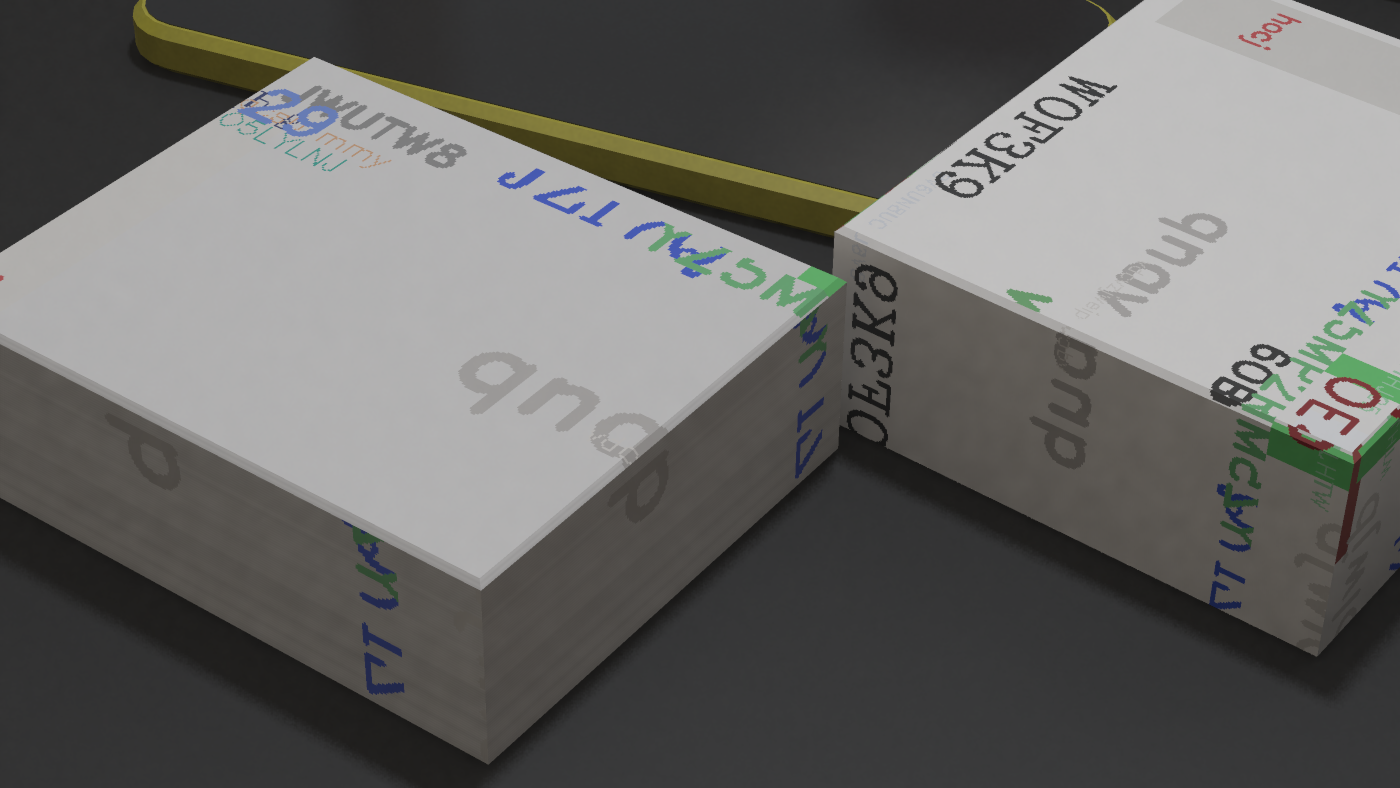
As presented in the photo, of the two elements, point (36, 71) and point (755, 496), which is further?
point (36, 71)

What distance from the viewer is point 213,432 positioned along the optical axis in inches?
13.30

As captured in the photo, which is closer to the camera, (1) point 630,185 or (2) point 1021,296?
(2) point 1021,296

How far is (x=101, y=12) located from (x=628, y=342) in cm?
15.1

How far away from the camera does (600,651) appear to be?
347 millimetres

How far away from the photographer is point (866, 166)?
1.373ft

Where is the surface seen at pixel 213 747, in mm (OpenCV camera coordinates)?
(-55, 40, 337)

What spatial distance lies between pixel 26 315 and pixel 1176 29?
159 millimetres

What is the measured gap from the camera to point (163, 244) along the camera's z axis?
0.367 meters

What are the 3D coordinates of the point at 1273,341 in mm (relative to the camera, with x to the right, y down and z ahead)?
(68, -6, 349)

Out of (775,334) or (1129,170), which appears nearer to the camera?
(775,334)

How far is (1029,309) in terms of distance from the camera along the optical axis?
354 mm

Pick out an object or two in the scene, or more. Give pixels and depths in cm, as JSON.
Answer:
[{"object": "box", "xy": [408, 395], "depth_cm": 34.4}]

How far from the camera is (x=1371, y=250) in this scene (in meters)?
0.364

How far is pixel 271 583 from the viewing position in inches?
13.49

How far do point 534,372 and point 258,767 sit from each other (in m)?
0.056

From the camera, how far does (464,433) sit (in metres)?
0.338

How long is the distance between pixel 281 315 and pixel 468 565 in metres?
0.052
